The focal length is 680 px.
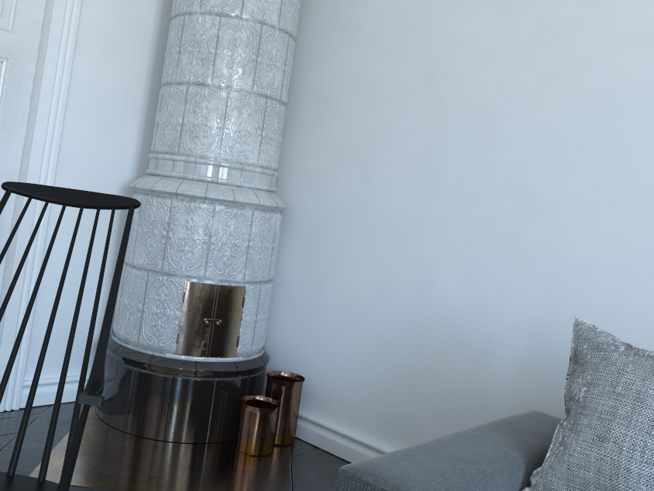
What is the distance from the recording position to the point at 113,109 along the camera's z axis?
3.14 meters

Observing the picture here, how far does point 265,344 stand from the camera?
3.39m

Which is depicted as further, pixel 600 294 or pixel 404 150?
pixel 404 150

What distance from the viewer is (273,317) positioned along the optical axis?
336 centimetres

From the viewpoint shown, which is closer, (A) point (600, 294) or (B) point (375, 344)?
(A) point (600, 294)

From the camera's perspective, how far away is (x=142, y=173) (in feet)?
10.9

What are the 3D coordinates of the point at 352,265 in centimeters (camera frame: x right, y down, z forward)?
(11, 9, 306)

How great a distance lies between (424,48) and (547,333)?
1.26 metres

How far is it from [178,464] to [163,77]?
5.44 ft

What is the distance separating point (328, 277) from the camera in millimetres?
3147

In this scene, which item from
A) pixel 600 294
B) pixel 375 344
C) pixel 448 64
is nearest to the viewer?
pixel 600 294

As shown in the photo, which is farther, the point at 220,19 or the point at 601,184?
the point at 220,19

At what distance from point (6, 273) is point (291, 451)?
1443 mm

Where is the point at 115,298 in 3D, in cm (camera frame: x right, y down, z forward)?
(-55, 13, 176)

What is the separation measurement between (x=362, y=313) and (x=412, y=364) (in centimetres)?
32

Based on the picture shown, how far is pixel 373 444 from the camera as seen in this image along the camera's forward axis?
292 cm

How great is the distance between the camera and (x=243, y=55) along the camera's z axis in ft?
9.52

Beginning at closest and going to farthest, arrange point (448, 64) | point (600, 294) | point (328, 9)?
1. point (600, 294)
2. point (448, 64)
3. point (328, 9)

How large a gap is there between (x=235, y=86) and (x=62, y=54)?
78cm

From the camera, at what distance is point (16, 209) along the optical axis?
2.90 metres

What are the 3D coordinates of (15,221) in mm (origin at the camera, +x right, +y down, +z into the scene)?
(-1346, -103, 2903)

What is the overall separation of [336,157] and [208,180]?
0.62m

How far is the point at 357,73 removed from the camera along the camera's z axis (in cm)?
309
